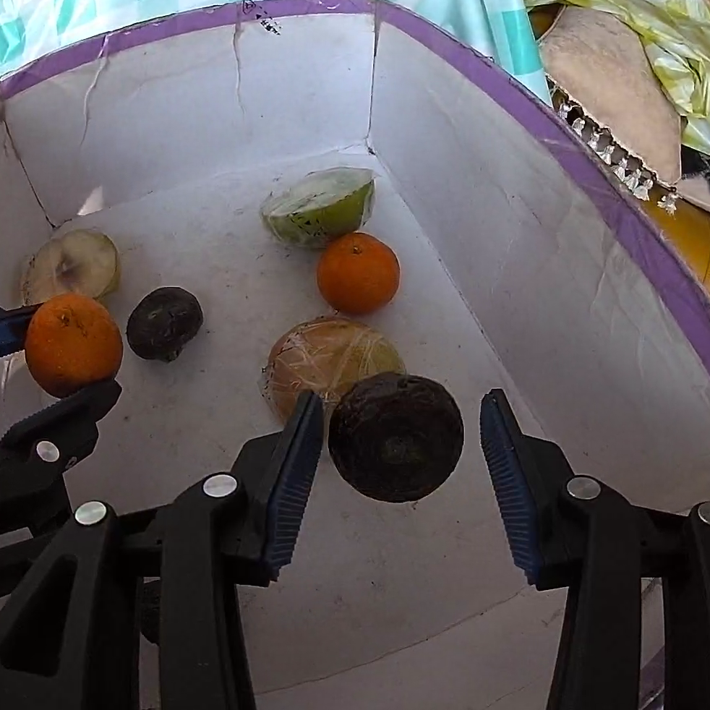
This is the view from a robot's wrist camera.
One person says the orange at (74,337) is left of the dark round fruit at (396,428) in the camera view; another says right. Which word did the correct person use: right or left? left
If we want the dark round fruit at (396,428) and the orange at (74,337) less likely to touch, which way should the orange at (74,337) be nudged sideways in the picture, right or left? left
